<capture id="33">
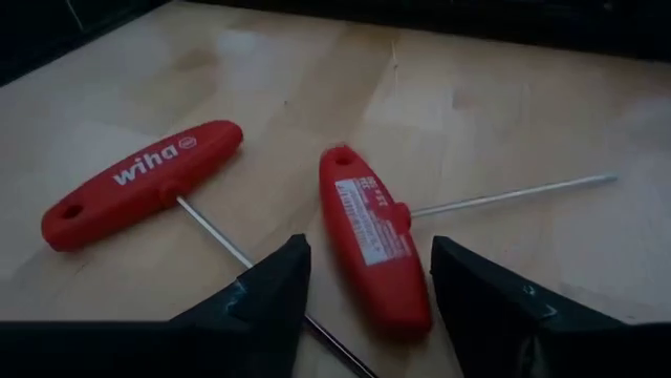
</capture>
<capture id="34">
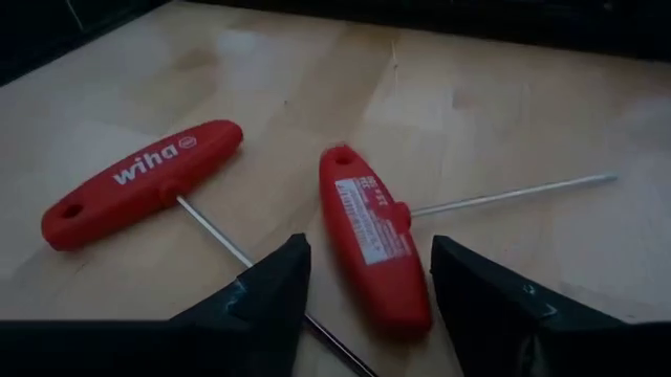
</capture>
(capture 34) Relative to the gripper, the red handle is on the left.
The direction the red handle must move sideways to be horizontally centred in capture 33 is right.
